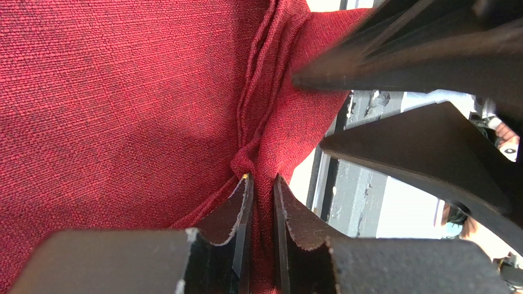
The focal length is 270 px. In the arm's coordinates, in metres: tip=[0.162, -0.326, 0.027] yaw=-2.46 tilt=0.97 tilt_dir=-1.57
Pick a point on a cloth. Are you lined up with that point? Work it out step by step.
Cloth: at (153, 106)
Going straight down, the gripper lands at: (243, 176)
Gap right in the image ≈ -0.053 m
Gap up in the image ≈ 0.042 m
Image right, in the arm's axes = (cos(yaw), sin(yaw)) = (cos(-2.46), sin(-2.46)) = (-0.777, -0.630)
Image up, in the arm's axes = (-sin(yaw), cos(yaw)) = (0.630, -0.777)
Move = gap right * image right + gap up * image up = -0.053 * (-0.777, -0.630) + 0.042 * (0.630, -0.777) = (0.068, 0.001) m
Goal = tip + move = (0.162, -0.326) + (0.068, 0.001) = (0.230, -0.325) m
Distance to move = sqrt(0.068^2 + 0.001^2) = 0.068 m
Lined up (within 0.02 m)? 0.068 >= 0.02, so no
